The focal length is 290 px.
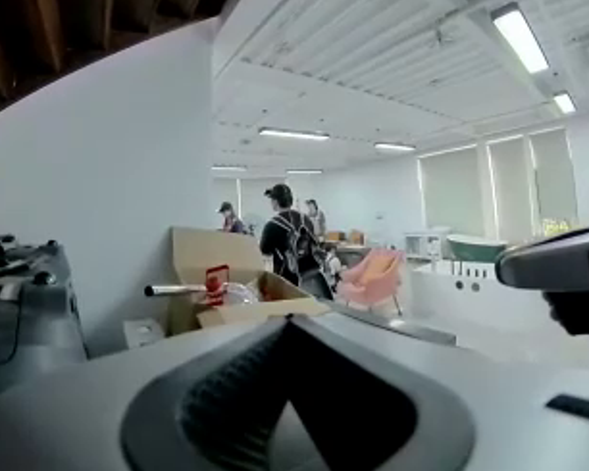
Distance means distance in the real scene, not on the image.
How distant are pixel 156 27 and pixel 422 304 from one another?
160.04 inches

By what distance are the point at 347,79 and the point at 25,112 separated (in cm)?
297.7

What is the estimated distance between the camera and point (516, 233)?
5118mm

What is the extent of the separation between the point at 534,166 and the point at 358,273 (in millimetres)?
4291

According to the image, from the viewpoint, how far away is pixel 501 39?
1865 millimetres

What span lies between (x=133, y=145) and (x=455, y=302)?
144.15 inches

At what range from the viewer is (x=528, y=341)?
8.743 ft

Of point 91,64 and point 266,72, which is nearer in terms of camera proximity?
point 91,64

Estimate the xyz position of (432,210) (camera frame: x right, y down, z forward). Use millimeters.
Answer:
(3098, -487, 6183)

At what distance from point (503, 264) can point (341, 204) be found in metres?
7.165

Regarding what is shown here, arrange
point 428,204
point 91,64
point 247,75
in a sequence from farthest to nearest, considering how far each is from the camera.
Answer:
point 428,204 > point 247,75 > point 91,64

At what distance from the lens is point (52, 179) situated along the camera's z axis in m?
1.154

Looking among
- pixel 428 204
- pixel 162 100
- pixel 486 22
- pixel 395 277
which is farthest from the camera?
pixel 428 204

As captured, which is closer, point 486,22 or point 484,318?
point 486,22

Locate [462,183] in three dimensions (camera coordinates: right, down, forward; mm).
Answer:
(3618, -1000, 5647)

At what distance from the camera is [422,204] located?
6198 millimetres

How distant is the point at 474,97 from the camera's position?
3419 mm

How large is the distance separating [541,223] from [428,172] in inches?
103.10

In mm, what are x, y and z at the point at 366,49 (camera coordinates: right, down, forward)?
(678, -1665, 2220)

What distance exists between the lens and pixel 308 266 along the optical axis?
2.501 m

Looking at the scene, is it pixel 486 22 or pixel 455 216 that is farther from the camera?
pixel 455 216

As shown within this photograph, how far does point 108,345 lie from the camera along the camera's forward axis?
4.566 ft

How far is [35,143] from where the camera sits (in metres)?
1.066
